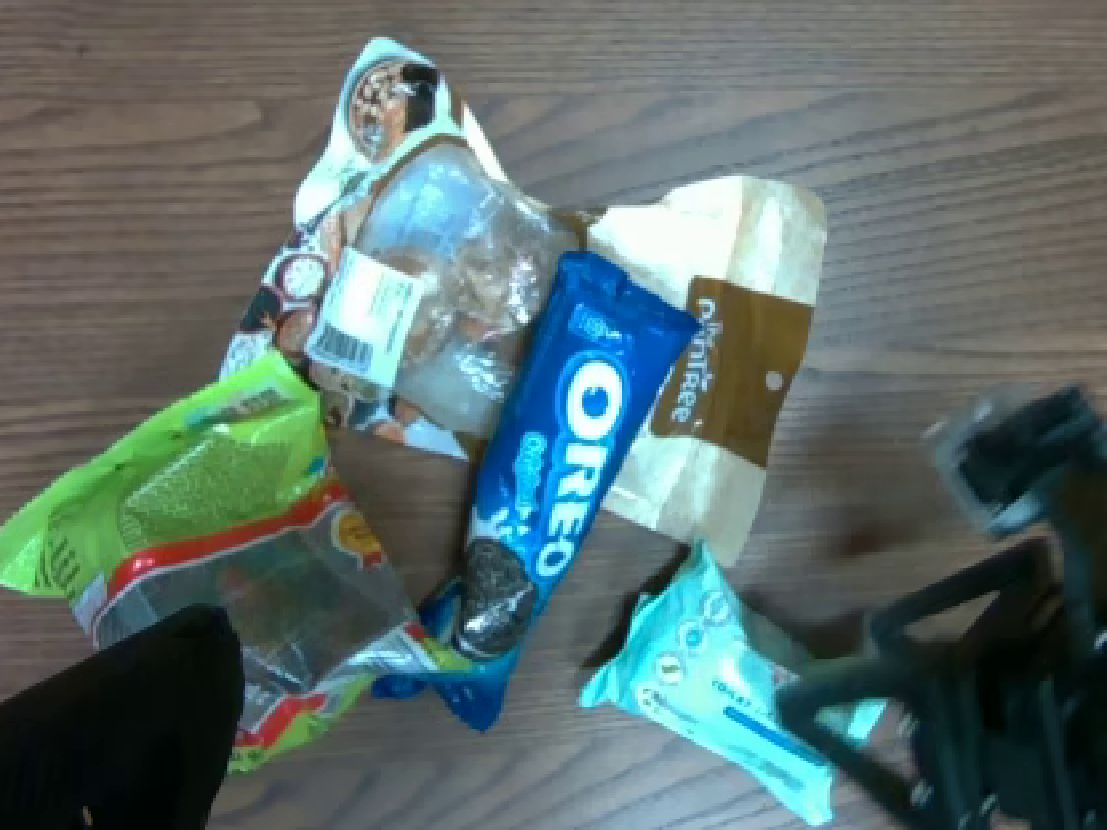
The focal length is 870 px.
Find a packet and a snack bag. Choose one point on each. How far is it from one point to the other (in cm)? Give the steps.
Packet: at (612, 337), depth ≈ 31.7 cm
Snack bag: at (204, 519), depth ≈ 31.0 cm
Gap across the image ≈ 16.1 cm
Depth gap = 31.7 − 31.0 = 0.7 cm
Distance = √(gap across the image² + depth gap²) = √(16.1² + 0.7²) = 16.1 cm
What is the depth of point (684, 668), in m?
0.343
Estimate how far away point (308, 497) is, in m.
0.344
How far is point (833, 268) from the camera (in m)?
0.404
